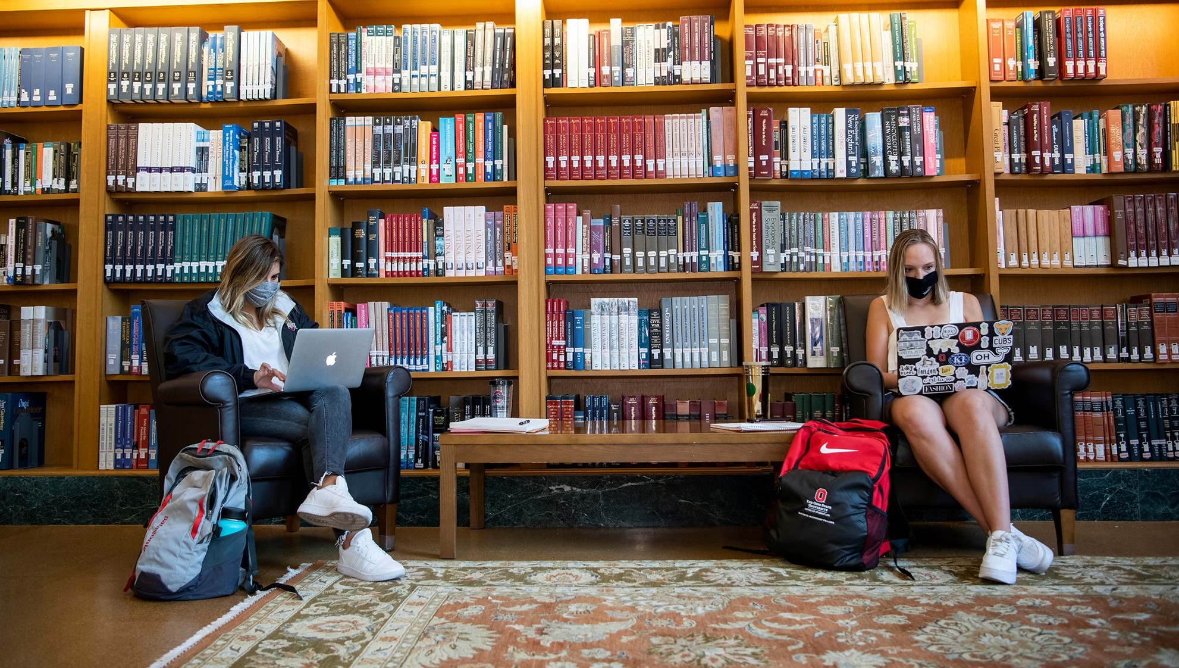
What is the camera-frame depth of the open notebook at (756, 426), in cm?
262.3
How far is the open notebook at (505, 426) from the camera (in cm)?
264.6
